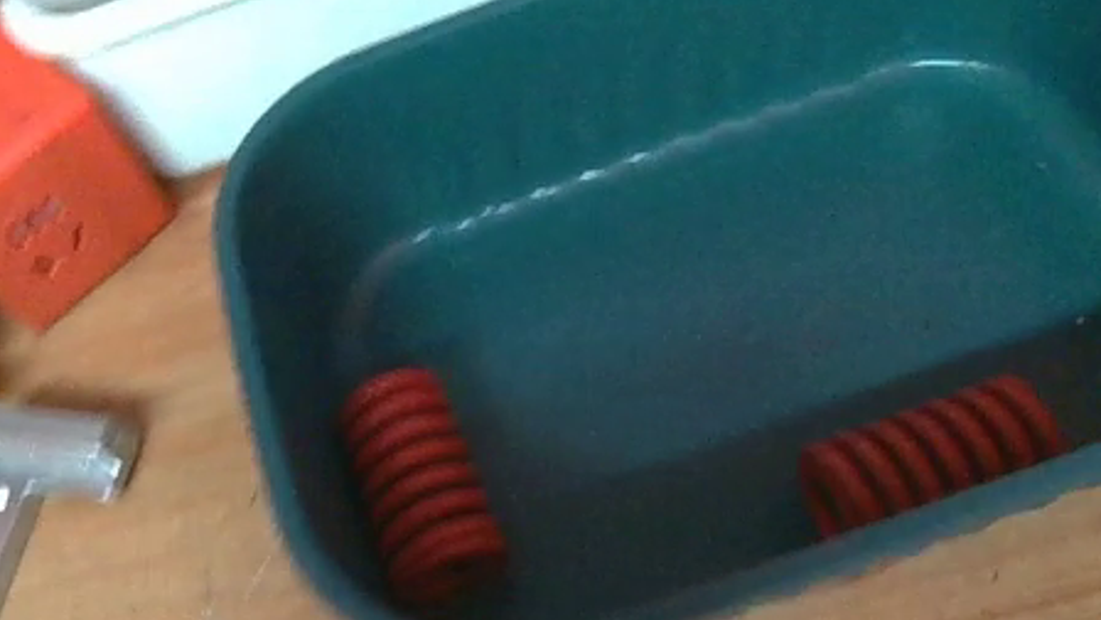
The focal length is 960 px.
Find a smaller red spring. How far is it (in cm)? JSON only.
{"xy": [441, 537], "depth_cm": 22.0}
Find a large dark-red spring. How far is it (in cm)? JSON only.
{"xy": [883, 468], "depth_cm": 21.0}
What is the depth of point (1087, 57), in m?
0.253
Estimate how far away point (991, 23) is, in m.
0.271
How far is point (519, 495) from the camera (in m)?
0.252
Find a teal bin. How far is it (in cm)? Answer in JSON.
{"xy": [910, 131], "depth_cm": 28.0}
